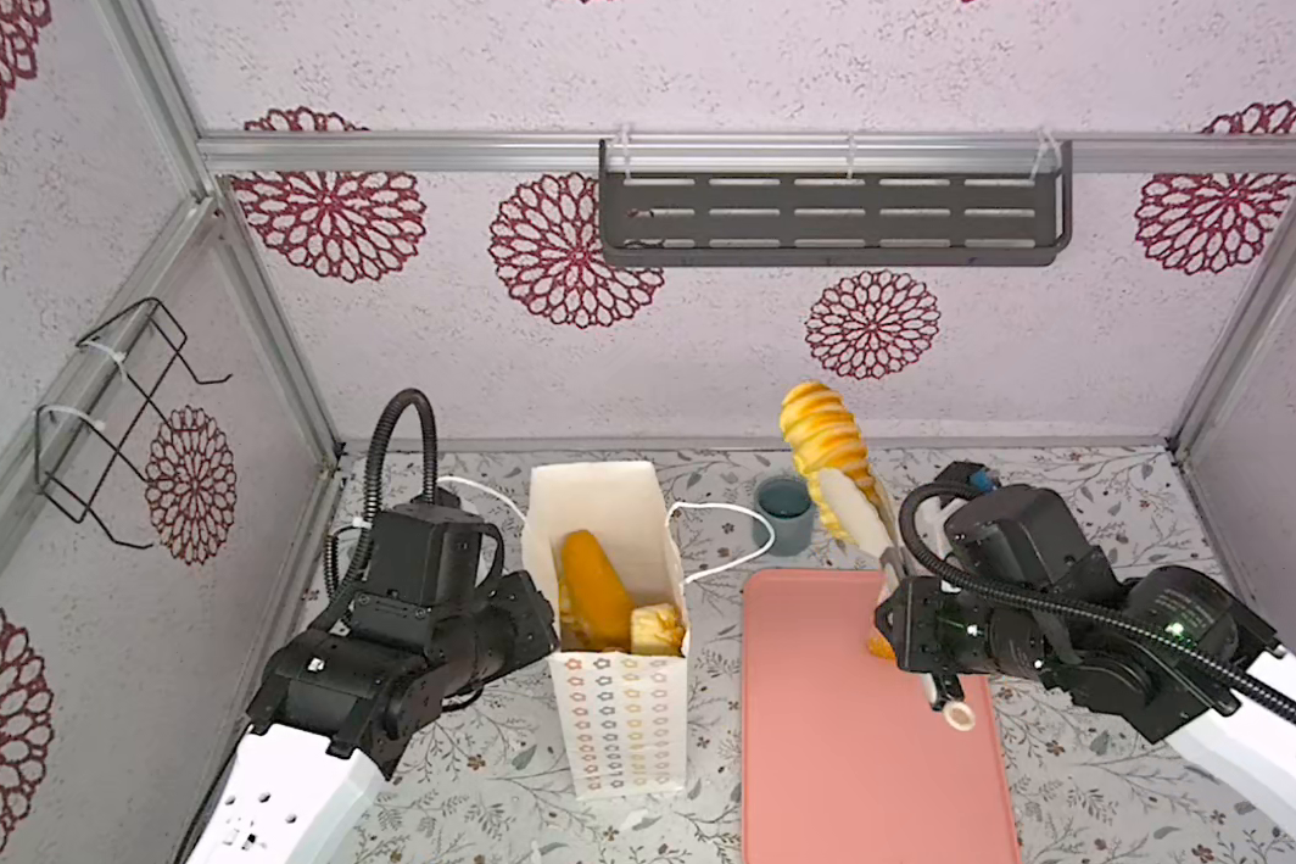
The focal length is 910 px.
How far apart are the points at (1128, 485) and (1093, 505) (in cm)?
6.6
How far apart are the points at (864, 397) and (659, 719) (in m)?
0.623
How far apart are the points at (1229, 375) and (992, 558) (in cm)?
85.0
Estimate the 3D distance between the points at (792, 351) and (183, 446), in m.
0.714
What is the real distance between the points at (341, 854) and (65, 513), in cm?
46.6
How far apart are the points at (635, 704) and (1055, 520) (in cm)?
40.3
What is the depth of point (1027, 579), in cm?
51.3
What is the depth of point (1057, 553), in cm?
50.4
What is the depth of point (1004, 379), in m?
1.224
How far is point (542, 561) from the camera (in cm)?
85.4
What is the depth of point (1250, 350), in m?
1.131
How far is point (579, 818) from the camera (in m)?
0.909
